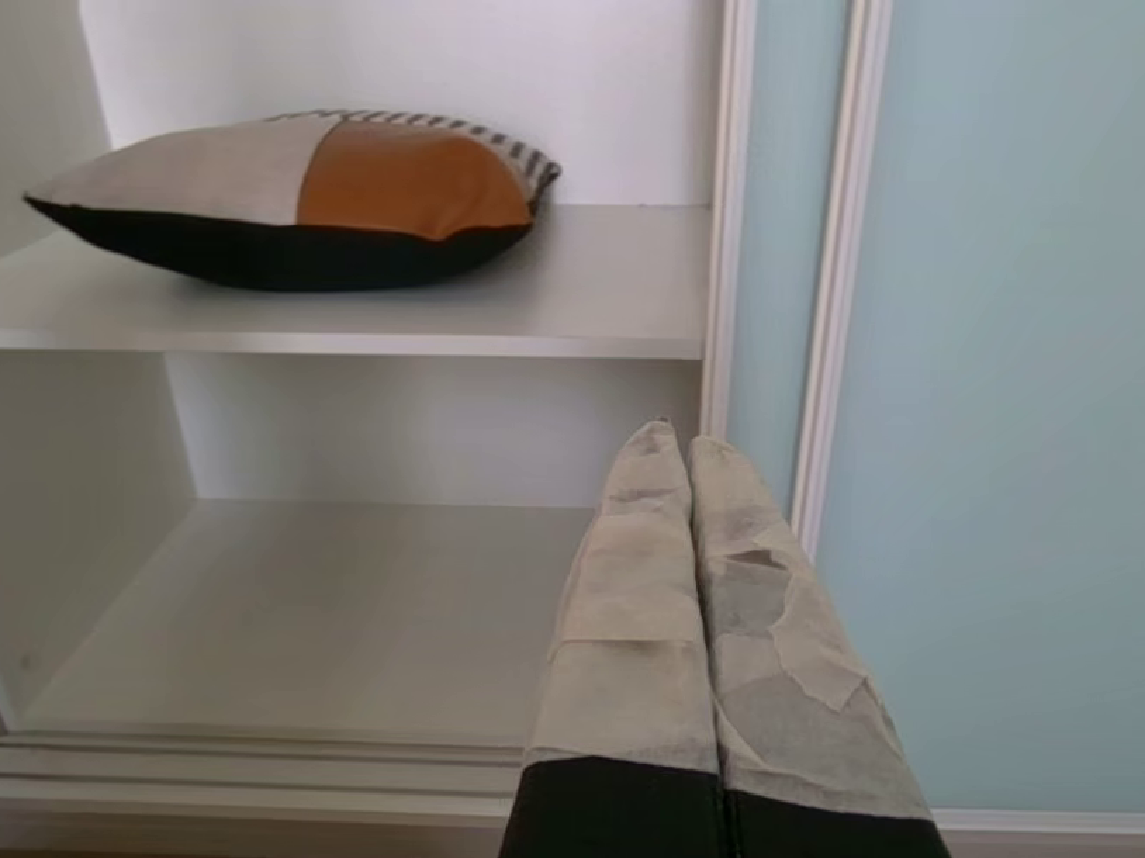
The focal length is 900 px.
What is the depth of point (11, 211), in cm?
86.9
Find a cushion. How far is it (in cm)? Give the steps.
Position in the image: (307, 201)
Endpoints: (27, 200), (539, 200)
Apparent size = 539 - 27 = 512 px
Actual size ≈ 39.7 cm
Depth = focal length × actual size / apparent size = 900 × 39.7 / 512 = 69.8 cm
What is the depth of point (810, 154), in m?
0.574
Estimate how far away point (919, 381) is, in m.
0.652
